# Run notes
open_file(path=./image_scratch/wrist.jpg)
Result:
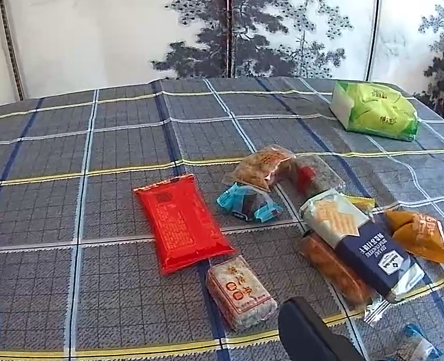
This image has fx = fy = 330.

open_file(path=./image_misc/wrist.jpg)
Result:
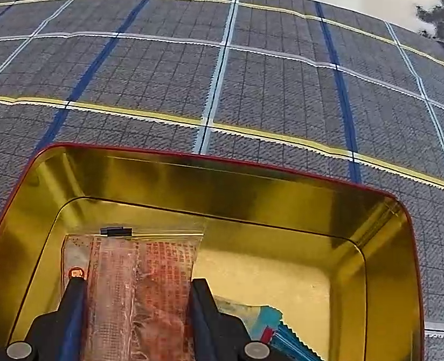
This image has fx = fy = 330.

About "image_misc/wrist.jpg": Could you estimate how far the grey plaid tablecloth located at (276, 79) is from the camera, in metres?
0.264 m.

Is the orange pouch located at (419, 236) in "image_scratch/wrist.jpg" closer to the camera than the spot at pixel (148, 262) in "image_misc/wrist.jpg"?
No.

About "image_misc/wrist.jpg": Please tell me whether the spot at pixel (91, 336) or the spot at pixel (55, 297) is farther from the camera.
The spot at pixel (55, 297).

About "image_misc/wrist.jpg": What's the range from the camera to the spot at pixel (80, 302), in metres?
0.090 m.

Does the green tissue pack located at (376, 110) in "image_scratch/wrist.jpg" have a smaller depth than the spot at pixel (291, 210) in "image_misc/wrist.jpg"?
No.

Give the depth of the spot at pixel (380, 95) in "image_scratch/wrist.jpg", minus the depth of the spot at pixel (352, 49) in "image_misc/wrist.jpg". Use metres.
0.178 m.

